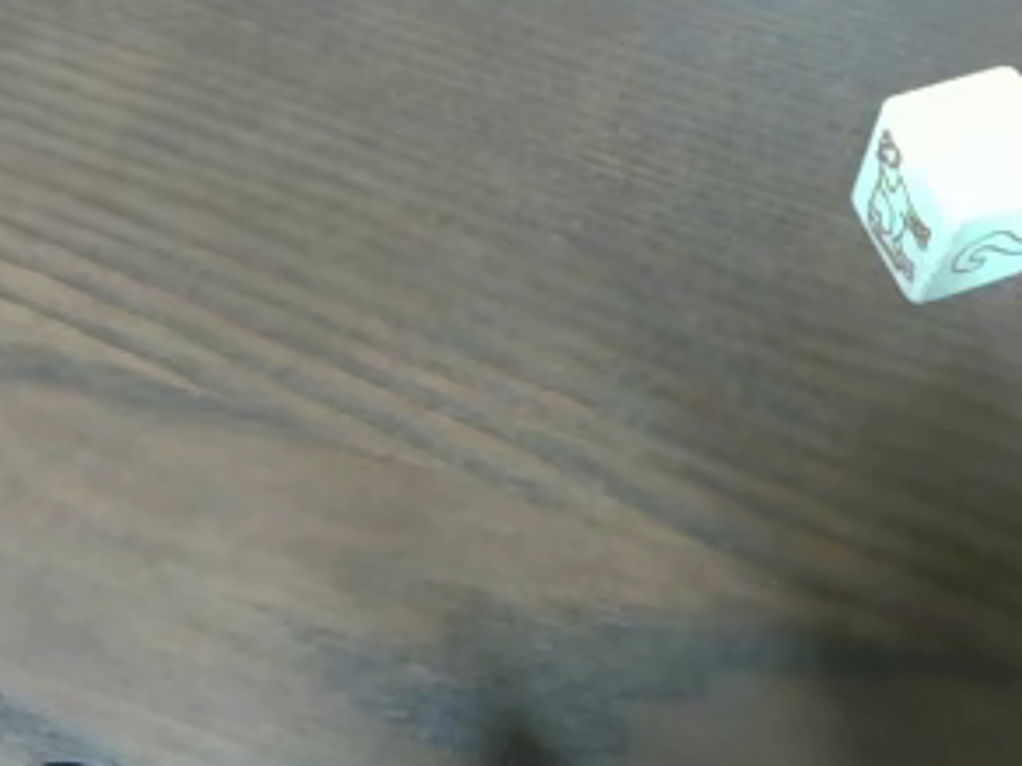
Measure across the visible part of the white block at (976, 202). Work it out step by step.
Physical size ~ 4.1 cm
Endpoints: (917, 93), (1014, 271)
Apparent size = sqrt((1014 - 917)**2 + (271 - 93)**2) = 203 px
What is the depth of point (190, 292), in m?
0.222
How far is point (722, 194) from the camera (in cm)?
24.0
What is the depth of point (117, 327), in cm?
21.8
